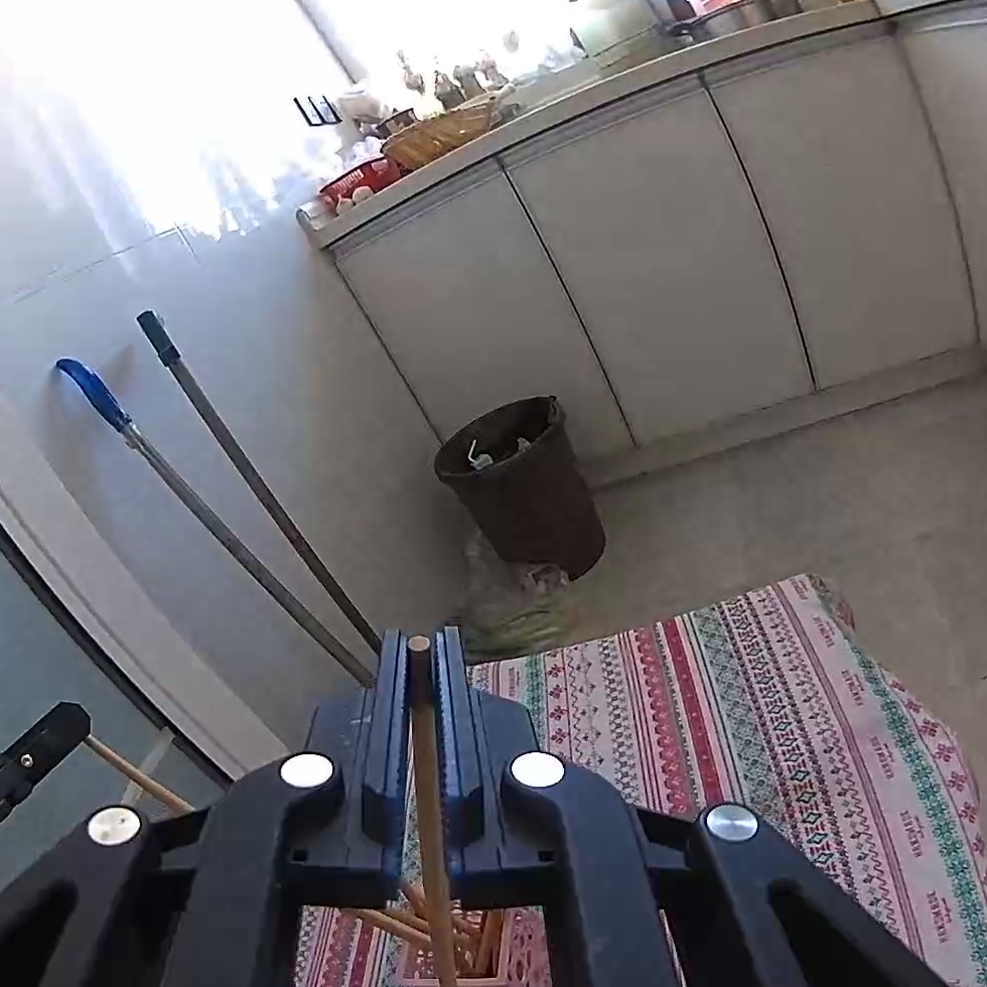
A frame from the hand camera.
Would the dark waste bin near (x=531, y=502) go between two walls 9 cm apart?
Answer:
No
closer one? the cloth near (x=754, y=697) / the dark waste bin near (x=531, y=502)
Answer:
cloth
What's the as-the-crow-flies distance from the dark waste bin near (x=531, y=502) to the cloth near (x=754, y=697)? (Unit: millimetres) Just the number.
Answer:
633
